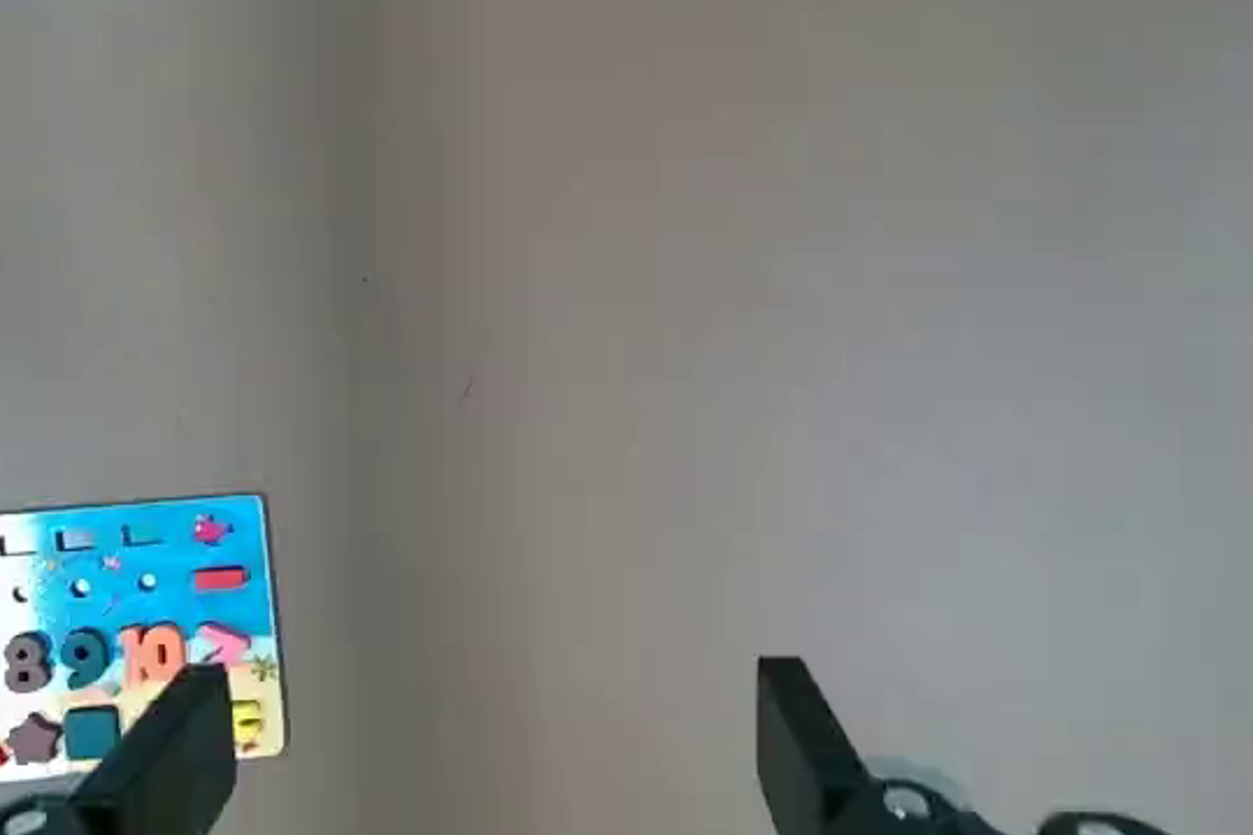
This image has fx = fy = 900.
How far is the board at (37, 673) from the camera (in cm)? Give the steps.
True size ≈ 18.0 cm
Edge pixels: (23, 512), (47, 776)
Apparent size = √((47 - 23)² + (776 - 512)²) = 265 px
Distance from the camera = focal length × true size / apparent size = 900 × 18.0 / 265 = 61.1 cm
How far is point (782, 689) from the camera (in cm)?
12.5
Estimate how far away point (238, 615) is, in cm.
60.5
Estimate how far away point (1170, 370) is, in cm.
62.6
